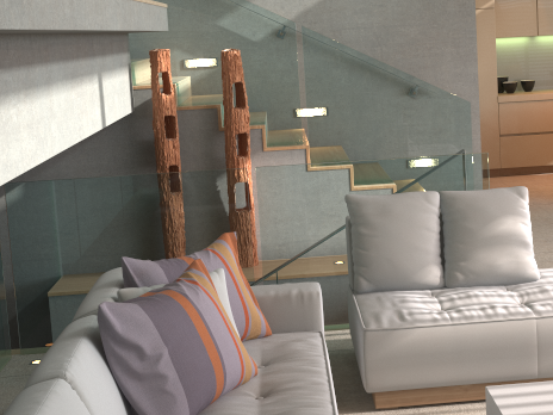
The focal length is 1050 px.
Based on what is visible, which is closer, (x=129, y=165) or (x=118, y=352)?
(x=118, y=352)

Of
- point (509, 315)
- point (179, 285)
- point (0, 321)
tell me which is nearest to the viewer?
point (179, 285)

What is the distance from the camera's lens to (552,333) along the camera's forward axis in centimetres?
469

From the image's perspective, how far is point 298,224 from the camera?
19.7ft

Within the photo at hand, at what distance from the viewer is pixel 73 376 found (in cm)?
325

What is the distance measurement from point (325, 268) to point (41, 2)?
2852mm

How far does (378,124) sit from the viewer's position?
8.05m

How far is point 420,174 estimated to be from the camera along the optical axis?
597 centimetres

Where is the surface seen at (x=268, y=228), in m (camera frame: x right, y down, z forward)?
(-0.04, 0.12, 6.02)

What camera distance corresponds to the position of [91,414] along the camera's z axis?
10.7ft

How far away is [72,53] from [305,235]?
1.62 metres

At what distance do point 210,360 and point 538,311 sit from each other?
170 cm

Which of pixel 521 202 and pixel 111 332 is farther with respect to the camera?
pixel 521 202

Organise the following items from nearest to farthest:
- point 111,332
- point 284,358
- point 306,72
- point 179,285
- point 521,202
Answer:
point 111,332 < point 179,285 < point 284,358 < point 521,202 < point 306,72

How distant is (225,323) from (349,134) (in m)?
4.28

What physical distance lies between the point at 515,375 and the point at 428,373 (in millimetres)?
399

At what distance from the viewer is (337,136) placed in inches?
317

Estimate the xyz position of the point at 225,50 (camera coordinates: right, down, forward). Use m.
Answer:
(-0.36, -1.14, 7.70)

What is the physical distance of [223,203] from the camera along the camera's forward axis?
6.00 meters

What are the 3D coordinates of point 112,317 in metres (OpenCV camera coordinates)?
(-0.54, 0.36, 3.59)

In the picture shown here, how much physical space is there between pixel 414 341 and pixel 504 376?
45 centimetres

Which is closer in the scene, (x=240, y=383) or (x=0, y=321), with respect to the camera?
(x=240, y=383)

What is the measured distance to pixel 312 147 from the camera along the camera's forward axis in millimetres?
8076
